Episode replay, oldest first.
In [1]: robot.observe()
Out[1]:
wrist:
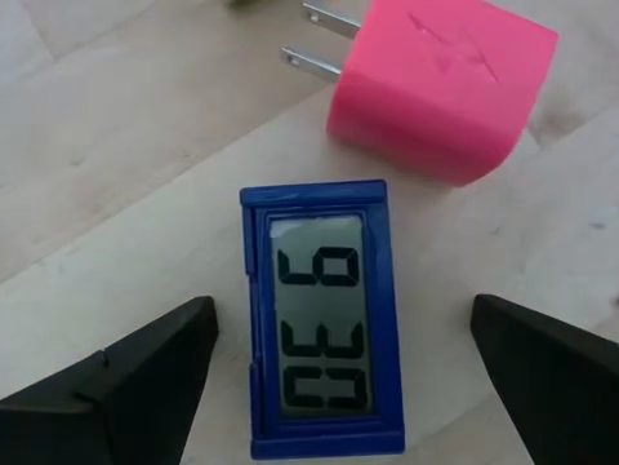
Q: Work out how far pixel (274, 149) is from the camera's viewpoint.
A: 12.7 centimeters
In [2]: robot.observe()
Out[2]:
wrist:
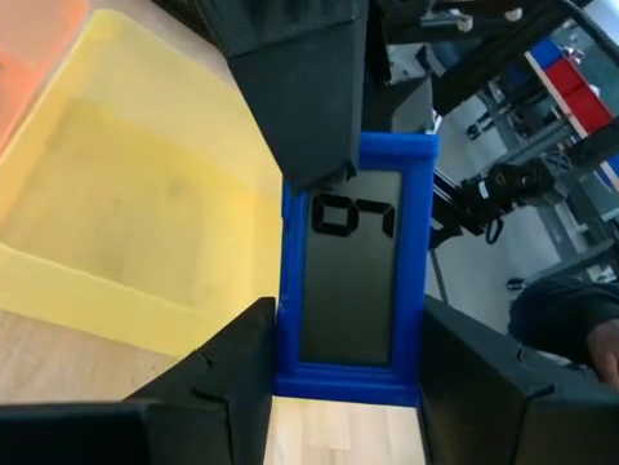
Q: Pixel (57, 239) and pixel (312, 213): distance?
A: 19.8 centimeters
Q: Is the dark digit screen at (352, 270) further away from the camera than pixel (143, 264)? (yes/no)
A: no
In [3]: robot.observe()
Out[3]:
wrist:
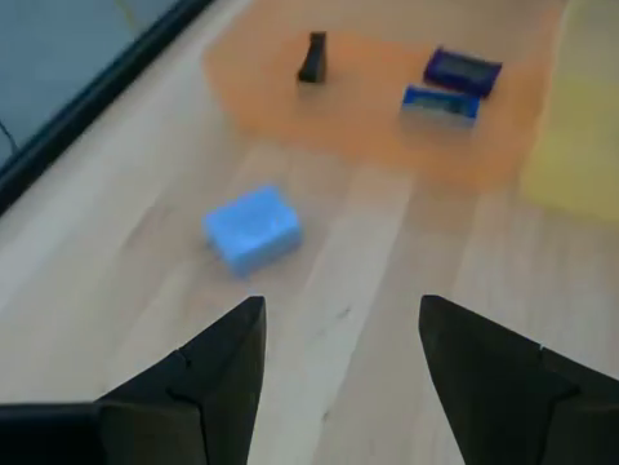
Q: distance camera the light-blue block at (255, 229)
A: 28.2 centimeters
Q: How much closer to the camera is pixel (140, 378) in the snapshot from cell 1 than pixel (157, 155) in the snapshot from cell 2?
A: 24.7 centimeters
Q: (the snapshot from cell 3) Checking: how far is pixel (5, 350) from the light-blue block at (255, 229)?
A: 18.7 centimeters
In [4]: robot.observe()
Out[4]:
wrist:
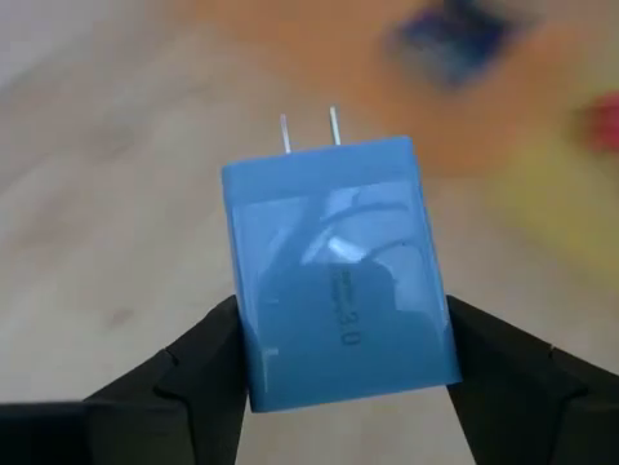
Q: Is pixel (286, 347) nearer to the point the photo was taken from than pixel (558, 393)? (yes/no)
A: no
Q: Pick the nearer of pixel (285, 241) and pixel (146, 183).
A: pixel (285, 241)
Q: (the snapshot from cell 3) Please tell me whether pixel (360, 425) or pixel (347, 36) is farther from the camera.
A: pixel (347, 36)
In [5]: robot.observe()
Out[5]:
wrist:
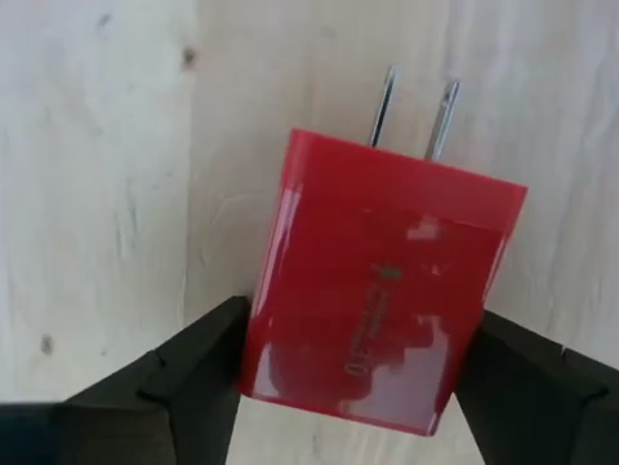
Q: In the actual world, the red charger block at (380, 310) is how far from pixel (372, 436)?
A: 6.7 centimeters
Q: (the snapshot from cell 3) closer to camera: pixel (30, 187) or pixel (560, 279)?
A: pixel (560, 279)
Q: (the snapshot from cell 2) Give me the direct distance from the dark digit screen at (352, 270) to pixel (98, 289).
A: 13.3 centimeters
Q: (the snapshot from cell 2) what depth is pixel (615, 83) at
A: 349.9 centimeters
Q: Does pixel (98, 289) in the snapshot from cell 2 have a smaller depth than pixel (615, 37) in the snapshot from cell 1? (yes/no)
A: no
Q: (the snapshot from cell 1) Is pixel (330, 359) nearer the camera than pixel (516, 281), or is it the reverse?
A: pixel (330, 359)
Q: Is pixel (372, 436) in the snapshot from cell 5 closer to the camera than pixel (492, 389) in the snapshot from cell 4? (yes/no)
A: no
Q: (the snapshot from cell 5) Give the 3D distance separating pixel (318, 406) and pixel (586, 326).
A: 8.7 centimeters
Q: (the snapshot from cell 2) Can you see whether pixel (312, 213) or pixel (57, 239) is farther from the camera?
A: pixel (57, 239)
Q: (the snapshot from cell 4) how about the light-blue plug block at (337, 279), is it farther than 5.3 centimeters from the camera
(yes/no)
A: yes
